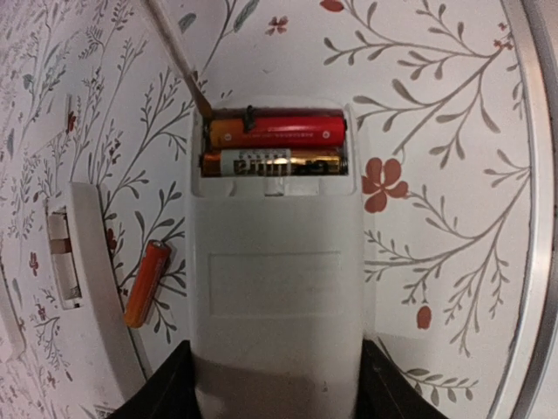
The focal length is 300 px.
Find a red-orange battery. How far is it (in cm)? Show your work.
Pixel: (277, 131)
Endpoints: (208, 132), (344, 132)
Apparent size = 344 - 208 = 136 px
Actual size ~ 4.2 cm
Distance from the camera = focal length * actual size / apparent size = 300 * 4.2 / 136 = 9.3 cm
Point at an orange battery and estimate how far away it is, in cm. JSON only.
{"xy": [158, 252], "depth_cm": 11.5}
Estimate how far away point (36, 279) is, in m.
0.162
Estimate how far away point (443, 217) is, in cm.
9.0
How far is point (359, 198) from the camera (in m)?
0.085
